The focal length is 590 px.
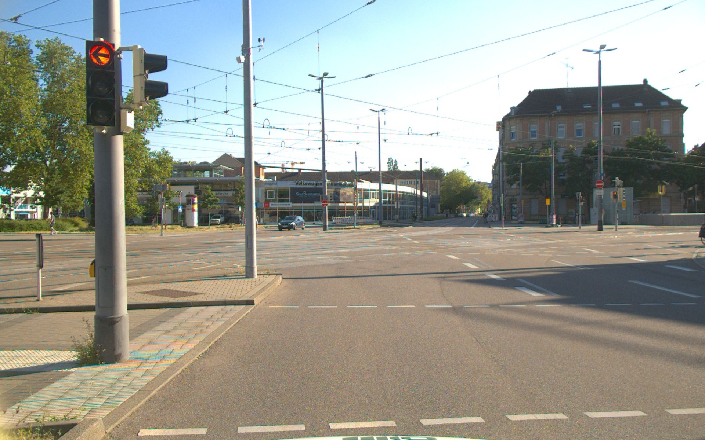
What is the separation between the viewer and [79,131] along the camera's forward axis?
6182 centimetres

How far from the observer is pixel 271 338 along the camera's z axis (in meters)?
7.53

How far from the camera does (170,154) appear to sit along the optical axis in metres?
79.5

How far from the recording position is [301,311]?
32.5ft

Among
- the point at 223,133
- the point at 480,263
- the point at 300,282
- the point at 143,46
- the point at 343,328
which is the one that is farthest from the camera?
the point at 223,133

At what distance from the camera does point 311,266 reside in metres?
18.0

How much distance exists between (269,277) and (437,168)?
144 ft

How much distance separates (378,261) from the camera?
19595 mm

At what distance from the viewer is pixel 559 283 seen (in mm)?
14149

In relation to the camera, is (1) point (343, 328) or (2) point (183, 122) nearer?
(1) point (343, 328)

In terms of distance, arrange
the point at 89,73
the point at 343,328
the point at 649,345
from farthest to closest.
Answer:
the point at 343,328 > the point at 649,345 > the point at 89,73

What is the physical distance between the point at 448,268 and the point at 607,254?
9030 millimetres

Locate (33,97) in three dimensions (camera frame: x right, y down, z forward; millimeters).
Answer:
(-29641, -10367, 54153)

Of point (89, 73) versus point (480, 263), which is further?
point (480, 263)

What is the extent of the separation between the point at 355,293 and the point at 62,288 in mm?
6393

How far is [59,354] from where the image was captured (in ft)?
21.8

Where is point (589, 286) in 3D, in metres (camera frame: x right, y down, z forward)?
(5.32, 1.54, 13.62)

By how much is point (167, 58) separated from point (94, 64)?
75 centimetres

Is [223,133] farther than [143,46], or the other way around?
[223,133]

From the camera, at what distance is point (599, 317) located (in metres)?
9.52

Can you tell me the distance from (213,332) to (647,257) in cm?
1915

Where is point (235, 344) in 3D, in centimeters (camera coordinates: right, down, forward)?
(-147, 147, 711)

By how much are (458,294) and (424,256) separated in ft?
31.4
